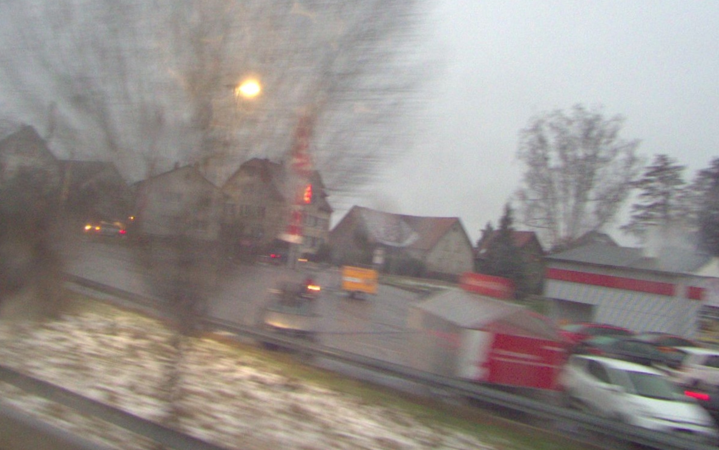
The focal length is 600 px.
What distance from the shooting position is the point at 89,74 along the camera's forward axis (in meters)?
4.84

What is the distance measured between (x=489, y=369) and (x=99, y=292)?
1494 cm

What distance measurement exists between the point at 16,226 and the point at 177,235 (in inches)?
575

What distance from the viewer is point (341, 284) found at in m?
38.7

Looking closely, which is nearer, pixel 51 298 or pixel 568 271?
pixel 51 298

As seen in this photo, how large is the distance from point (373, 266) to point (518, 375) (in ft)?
80.0

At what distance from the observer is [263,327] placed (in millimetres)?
17896

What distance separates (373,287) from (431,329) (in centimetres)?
2126

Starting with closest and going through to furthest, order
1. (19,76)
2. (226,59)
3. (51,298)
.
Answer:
(226,59), (19,76), (51,298)

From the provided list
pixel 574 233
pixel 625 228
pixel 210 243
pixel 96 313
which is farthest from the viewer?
pixel 625 228

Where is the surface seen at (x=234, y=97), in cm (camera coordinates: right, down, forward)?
(-122, -119, 569)

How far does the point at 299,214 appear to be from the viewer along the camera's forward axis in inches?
243

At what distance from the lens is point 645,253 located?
4152cm

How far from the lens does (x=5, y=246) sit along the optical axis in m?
17.9

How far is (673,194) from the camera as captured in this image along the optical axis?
72261 millimetres

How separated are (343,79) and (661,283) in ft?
119

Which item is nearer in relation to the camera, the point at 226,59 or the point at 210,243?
the point at 226,59

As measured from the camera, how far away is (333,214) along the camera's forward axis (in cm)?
655

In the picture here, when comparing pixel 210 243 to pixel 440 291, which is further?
pixel 440 291

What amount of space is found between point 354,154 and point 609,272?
35.9m

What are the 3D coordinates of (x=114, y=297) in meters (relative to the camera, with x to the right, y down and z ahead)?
(-8.95, 2.55, 21.08)

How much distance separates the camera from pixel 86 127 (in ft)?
21.1

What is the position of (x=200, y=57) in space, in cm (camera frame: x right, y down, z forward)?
(-137, -137, 499)
